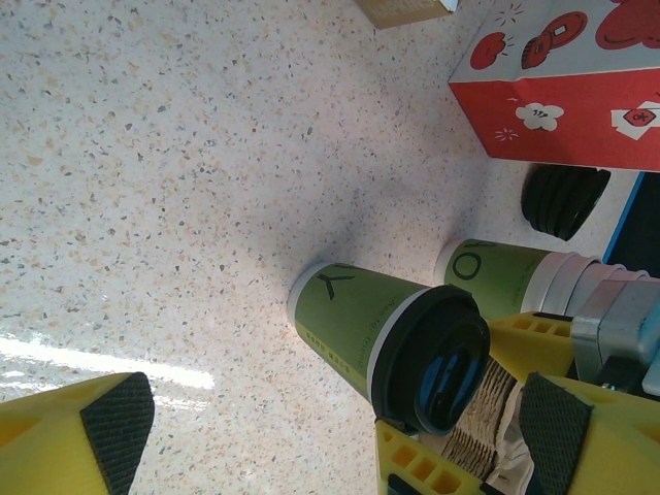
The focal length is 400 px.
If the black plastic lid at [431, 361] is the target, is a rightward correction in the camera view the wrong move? no
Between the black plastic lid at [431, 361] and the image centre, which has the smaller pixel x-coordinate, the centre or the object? the centre
